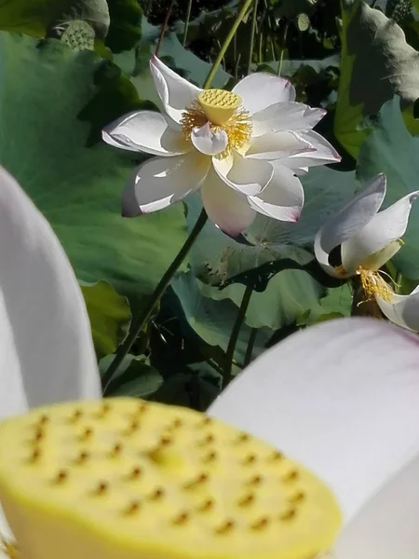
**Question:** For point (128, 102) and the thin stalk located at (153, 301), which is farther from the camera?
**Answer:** point (128, 102)

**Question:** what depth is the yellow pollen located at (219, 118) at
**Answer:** about 1067 millimetres

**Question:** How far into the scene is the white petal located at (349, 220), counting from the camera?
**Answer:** about 1074 millimetres

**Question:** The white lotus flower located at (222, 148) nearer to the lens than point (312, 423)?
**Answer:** no

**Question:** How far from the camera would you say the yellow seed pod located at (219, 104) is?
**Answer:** about 1064 millimetres

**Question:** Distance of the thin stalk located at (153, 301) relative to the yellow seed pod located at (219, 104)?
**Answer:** about 184 millimetres

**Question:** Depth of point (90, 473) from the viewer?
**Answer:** about 683 millimetres

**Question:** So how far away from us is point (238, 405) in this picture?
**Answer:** about 823 millimetres

